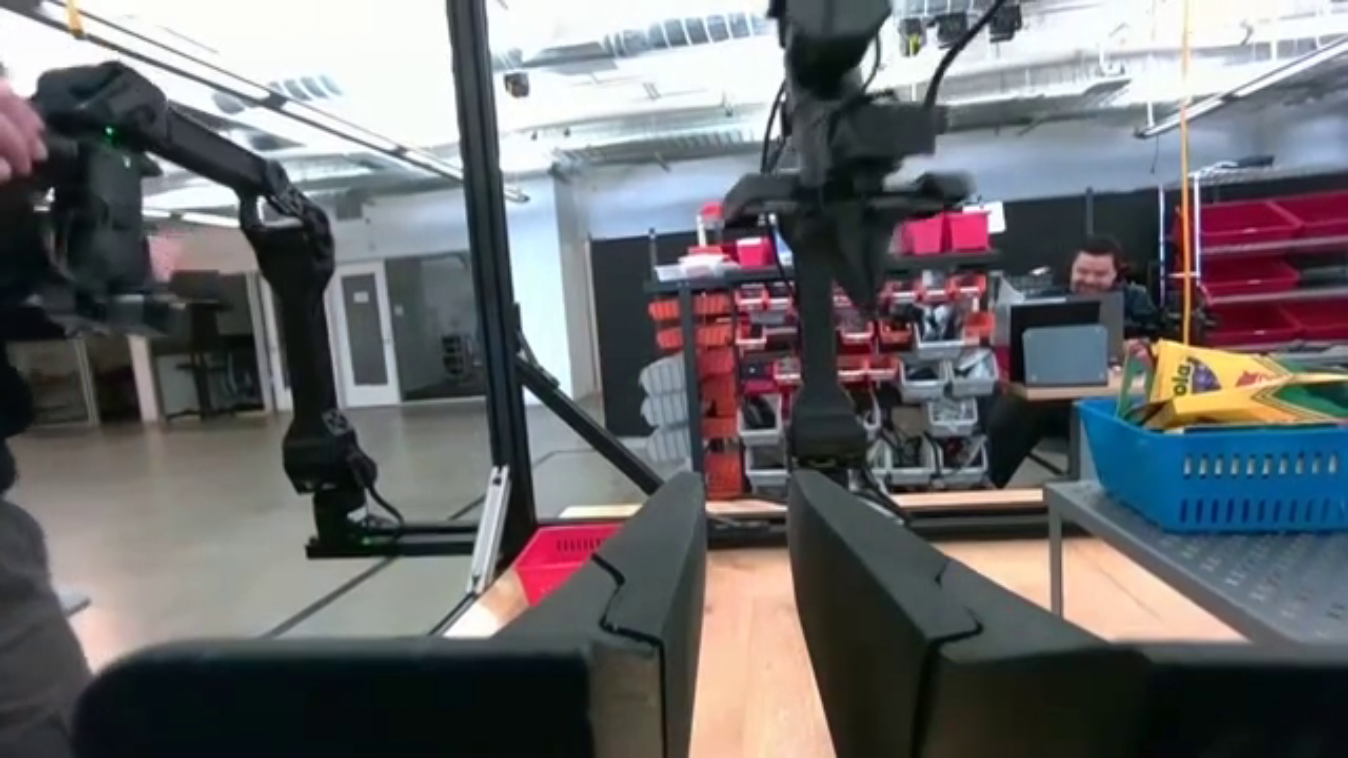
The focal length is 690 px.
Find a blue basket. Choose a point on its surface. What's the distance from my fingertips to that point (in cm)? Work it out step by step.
Where the fingertips would meet: pixel (750, 500), depth ≈ 10.9 cm
Blue basket: pixel (1233, 481), depth ≈ 34.9 cm
Ahead = object depth - fingertip depth = 34.9 - 10.9 = 24.0 cm
Right of the fingertips ≈ 27.2 cm
Down from the fingertips ≈ 3.2 cm
Straight-line distance = √(ahead² + right² + down²) = √(24.0² + 27.2² + 3.2²) = 36.4 cm
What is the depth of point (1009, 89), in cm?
399.1
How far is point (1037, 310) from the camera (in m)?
2.158
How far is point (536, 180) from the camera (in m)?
4.785
